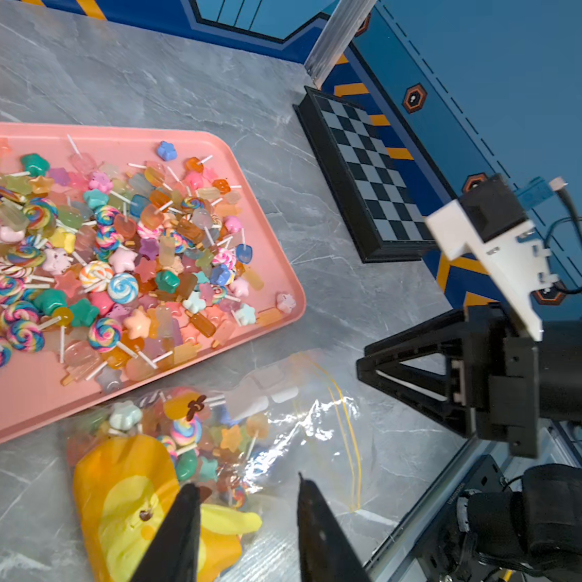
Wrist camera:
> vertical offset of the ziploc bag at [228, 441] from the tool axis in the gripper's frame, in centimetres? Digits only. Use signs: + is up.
-10.0
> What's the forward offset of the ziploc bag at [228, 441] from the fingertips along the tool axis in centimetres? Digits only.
11.2
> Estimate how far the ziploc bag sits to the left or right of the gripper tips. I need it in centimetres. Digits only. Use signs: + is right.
-1.5
